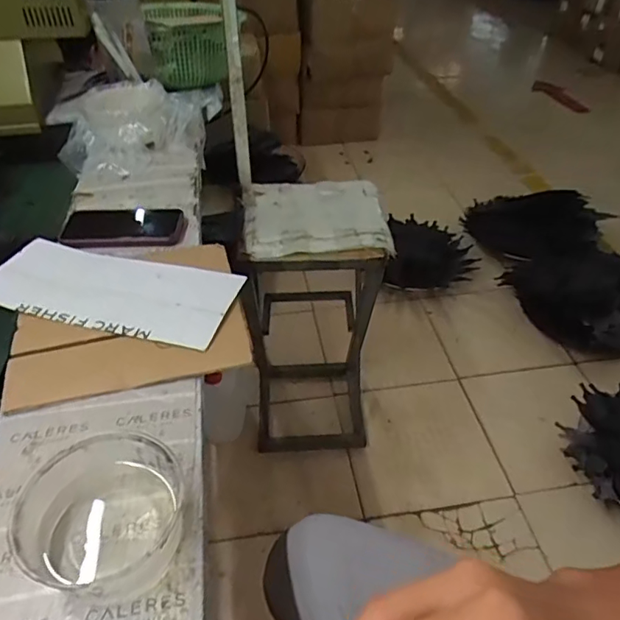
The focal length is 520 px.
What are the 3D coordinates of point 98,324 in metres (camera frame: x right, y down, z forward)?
(-0.240, 0.016, 0.588)

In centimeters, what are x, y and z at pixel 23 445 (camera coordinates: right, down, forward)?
(-26.6, 12.6, 48.2)

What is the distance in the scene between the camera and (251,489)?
137.0cm

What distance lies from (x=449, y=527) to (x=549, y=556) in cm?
23.5

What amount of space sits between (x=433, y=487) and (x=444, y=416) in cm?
25.3

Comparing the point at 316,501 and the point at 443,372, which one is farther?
the point at 443,372

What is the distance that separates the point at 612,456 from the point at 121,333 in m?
1.288

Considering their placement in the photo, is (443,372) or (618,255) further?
(618,255)

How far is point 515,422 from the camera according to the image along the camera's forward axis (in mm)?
1505

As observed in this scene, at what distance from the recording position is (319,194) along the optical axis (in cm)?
118.8

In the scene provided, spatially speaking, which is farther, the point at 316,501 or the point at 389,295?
the point at 389,295

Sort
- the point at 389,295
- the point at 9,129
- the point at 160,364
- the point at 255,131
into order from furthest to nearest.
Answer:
1. the point at 255,131
2. the point at 389,295
3. the point at 9,129
4. the point at 160,364

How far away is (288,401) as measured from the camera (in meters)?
1.546

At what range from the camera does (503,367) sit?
166.0 cm

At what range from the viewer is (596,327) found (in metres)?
1.631

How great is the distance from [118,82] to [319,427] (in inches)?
40.02

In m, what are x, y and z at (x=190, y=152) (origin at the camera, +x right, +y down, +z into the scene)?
(-0.215, -0.282, 0.931)

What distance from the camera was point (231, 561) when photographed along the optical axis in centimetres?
120.4

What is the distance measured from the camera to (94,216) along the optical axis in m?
0.751

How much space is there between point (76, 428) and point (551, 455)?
4.262 ft

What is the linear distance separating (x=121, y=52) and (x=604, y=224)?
1928 mm

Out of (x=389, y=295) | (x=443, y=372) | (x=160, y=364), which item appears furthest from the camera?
(x=389, y=295)

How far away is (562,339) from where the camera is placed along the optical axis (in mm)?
1694
